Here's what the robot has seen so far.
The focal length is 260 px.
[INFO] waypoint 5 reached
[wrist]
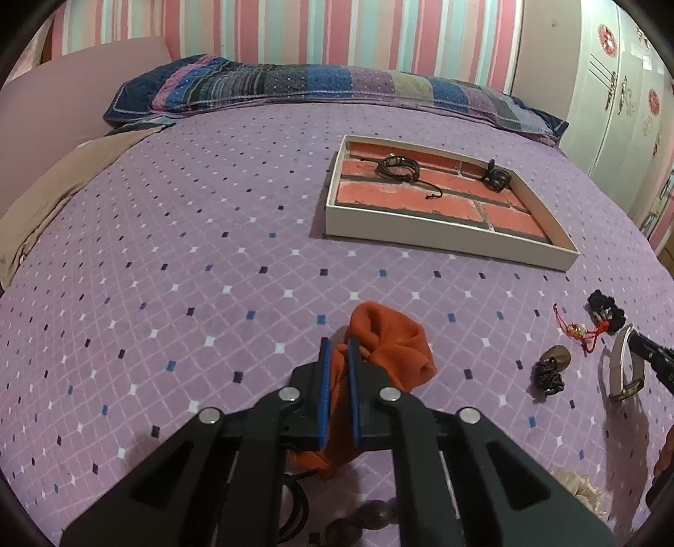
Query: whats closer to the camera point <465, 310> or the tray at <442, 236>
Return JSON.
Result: {"result": "point <465, 310>"}
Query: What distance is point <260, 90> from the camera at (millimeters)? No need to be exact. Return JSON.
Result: {"result_mm": 750}
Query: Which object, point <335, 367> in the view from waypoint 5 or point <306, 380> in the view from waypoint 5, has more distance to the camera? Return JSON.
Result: {"result": "point <335, 367> in the view from waypoint 5"}
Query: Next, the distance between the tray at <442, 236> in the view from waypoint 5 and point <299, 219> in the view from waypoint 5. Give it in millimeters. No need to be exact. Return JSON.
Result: {"result_mm": 154}
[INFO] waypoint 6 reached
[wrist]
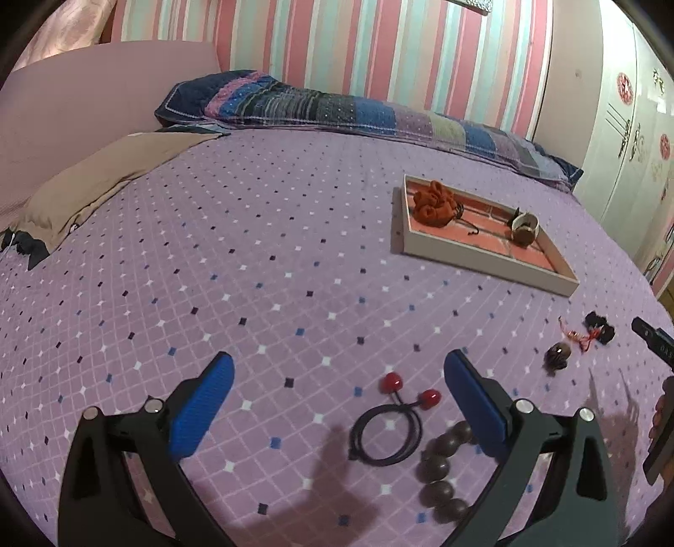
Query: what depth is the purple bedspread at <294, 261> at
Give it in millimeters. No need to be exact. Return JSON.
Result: {"result_mm": 301}
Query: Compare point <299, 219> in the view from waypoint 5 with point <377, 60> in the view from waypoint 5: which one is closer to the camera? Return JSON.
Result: {"result": "point <299, 219> in the view from waypoint 5"}
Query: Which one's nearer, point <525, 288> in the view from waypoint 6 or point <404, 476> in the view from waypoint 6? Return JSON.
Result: {"result": "point <404, 476> in the view from waypoint 6"}
